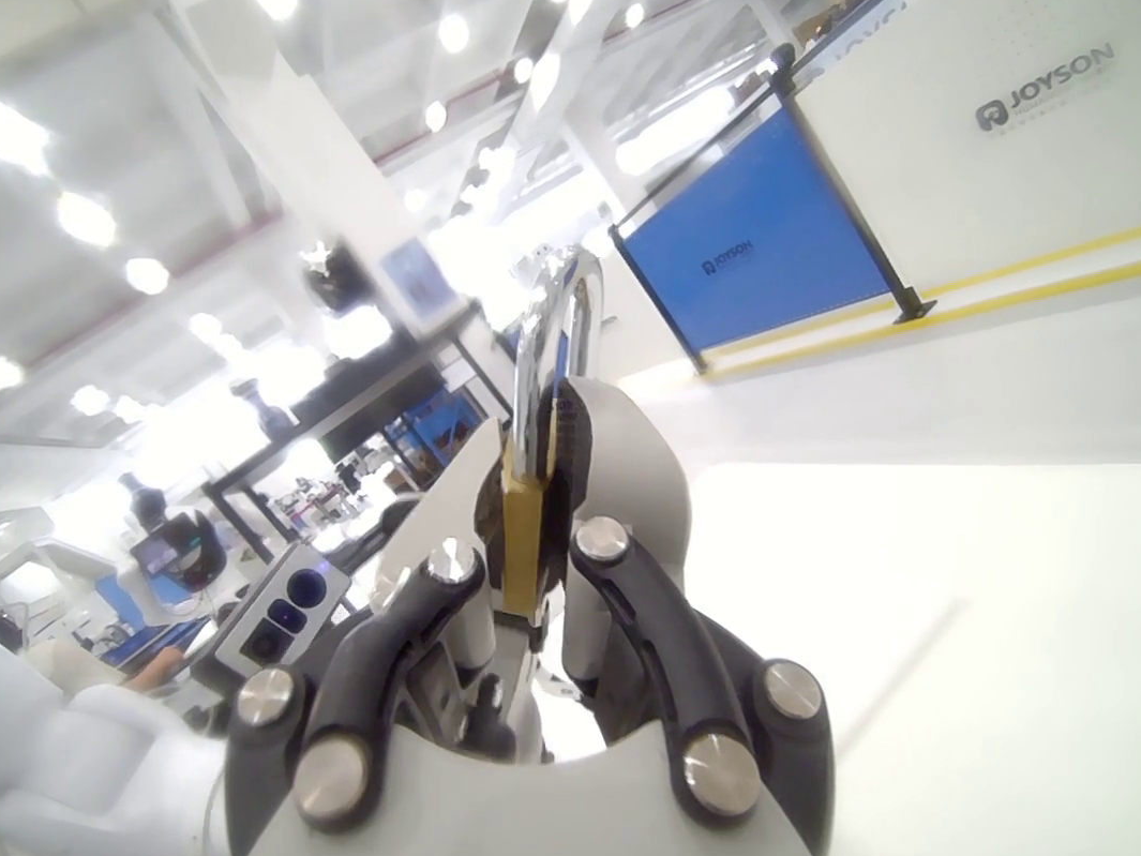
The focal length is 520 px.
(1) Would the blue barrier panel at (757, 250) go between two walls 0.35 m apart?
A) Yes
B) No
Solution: B) No
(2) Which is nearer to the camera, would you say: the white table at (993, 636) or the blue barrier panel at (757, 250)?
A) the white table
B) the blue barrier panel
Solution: A) the white table
